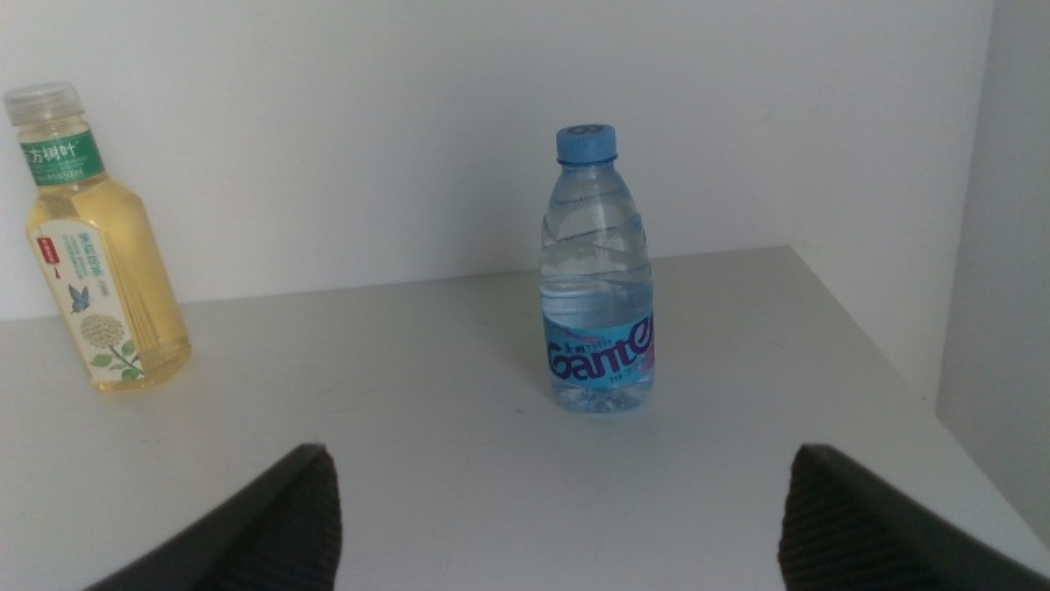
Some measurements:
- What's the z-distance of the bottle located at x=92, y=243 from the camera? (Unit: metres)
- 0.477 metres
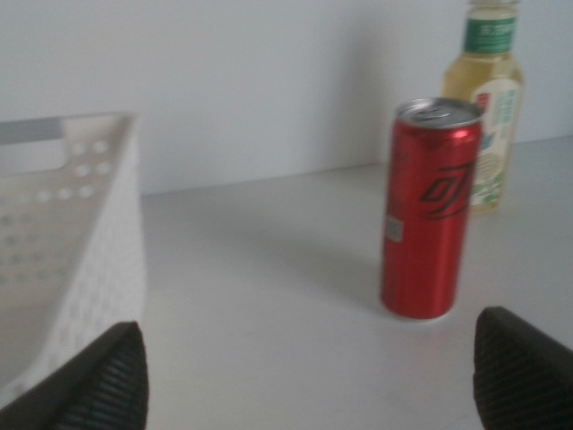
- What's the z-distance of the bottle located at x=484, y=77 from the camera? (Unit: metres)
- 0.457 metres
